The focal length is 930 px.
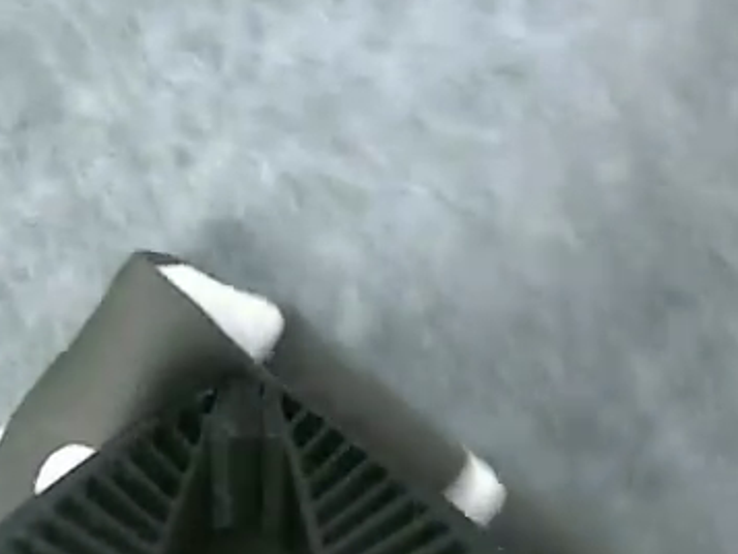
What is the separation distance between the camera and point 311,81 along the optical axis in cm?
12.8

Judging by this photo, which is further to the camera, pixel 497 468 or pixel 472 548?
pixel 497 468

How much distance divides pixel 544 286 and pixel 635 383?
2.0 centimetres

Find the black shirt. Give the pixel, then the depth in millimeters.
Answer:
[201, 302], 121 millimeters

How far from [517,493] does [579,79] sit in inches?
2.40

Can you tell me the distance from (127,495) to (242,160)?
0.157ft

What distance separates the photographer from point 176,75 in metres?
0.125

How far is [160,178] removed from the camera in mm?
126

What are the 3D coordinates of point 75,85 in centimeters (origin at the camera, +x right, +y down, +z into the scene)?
(-4.0, -2.6, 12.3)

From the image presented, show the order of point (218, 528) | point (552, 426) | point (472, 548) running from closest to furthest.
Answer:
point (472, 548)
point (218, 528)
point (552, 426)

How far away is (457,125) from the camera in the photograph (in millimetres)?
132

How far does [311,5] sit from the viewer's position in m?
0.127

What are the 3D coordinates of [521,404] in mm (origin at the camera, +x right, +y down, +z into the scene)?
(22, 19, 138)

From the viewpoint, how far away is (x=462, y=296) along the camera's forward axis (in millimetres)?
135

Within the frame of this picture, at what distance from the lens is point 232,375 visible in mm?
123

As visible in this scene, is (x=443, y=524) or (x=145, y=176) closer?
(x=443, y=524)

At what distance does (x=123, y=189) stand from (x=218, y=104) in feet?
0.057

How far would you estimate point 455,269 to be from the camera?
0.134m
